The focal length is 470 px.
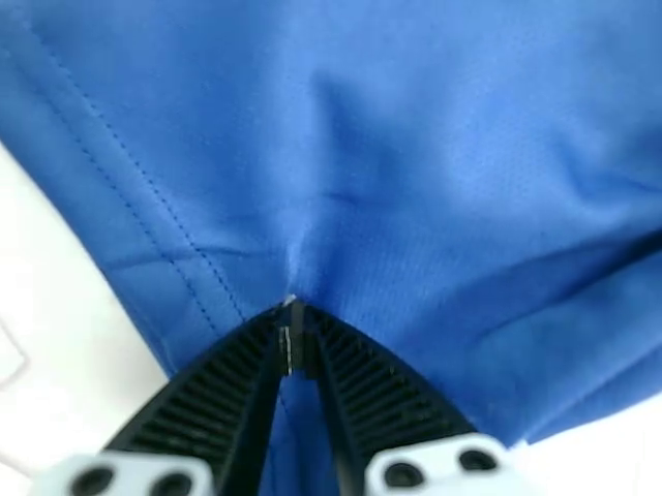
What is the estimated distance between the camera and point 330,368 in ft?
0.323

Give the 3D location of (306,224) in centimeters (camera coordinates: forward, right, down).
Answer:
(12.4, -0.3, -0.5)

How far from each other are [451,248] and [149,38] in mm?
90

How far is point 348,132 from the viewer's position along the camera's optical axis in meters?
0.117

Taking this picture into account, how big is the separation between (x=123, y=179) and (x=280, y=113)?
4.2cm

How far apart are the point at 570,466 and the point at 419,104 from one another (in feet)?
0.364

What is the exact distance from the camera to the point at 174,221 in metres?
0.119

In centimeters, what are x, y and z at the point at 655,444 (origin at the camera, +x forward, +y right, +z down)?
(12.9, 9.3, 5.6)

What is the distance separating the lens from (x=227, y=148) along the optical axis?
11.6 centimetres

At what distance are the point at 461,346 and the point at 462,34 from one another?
0.272 feet

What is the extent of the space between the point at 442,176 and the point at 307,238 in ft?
0.124

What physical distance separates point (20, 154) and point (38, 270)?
0.094 feet

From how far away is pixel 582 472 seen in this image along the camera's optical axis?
13.6cm

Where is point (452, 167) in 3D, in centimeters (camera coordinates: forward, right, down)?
(11.7, 3.3, -1.8)

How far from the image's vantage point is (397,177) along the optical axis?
119mm

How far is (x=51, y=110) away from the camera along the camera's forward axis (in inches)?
4.37

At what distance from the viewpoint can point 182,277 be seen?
120mm

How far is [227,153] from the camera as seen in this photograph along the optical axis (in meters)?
0.116
